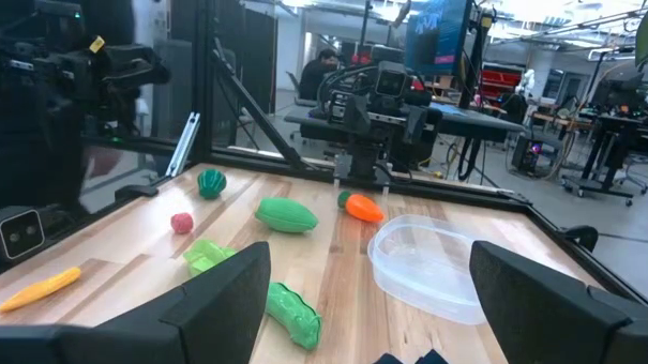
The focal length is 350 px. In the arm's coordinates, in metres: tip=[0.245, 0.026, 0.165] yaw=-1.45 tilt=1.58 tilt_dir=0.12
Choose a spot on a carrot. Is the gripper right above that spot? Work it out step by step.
Carrot: at (43, 288)
Spot straight below the gripper: below the picture
Gap right in the picture: about -0.259 m
Gap up in the picture: about 0.181 m
Picture right, in the arm's axes = (cos(yaw), sin(yaw)) = (cos(-1.45), sin(-1.45)) = (0.121, -0.993)
Picture up, in the arm's axes = (-sin(yaw), cos(yaw)) = (0.993, 0.121)
Move = gap right * picture right + gap up * picture up = -0.259 * (0.121, -0.993) + 0.181 * (0.993, 0.121) = (0.148, 0.279) m
Target = tip + move = (0.245, 0.026) + (0.148, 0.279) = (0.393, 0.305) m
Length of the move = sqrt(0.148^2 + 0.279^2) = 0.316 m
Lined up (within 0.02 m)? 0.316 >= 0.02, so no
